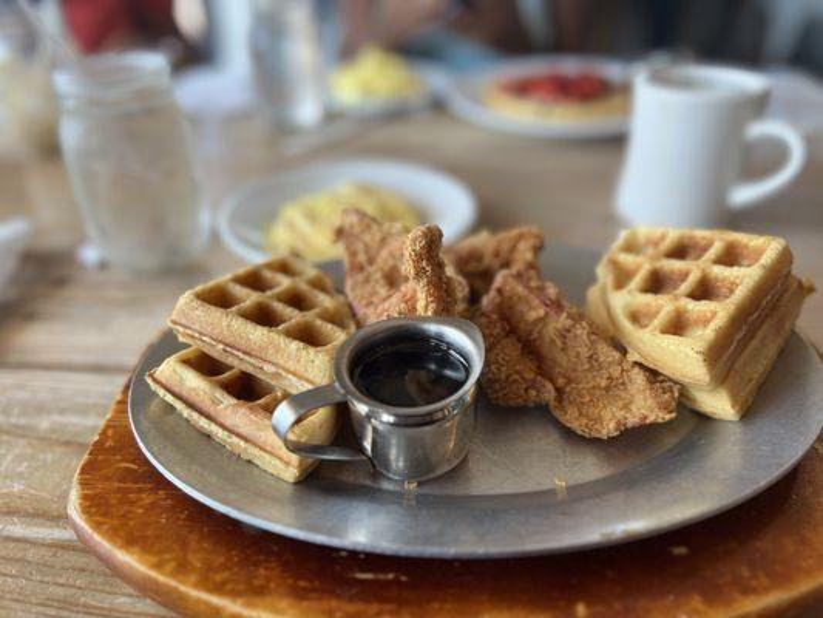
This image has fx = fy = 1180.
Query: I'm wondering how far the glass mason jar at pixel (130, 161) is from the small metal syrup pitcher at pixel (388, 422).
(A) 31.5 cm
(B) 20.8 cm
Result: A
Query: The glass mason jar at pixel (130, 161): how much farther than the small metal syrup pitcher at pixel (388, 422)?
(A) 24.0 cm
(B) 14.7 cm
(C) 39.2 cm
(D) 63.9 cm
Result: A
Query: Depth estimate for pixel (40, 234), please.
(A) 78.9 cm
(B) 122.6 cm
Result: A
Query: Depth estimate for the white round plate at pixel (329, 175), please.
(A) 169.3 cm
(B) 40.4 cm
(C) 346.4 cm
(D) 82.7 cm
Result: D
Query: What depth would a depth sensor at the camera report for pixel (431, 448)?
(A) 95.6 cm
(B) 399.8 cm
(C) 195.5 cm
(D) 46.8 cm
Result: D
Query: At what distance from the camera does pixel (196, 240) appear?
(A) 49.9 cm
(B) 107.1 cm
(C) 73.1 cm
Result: C
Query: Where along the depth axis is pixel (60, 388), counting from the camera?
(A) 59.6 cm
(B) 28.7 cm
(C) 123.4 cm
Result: A
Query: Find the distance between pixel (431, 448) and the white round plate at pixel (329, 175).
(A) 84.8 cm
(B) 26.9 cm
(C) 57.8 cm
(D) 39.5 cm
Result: D
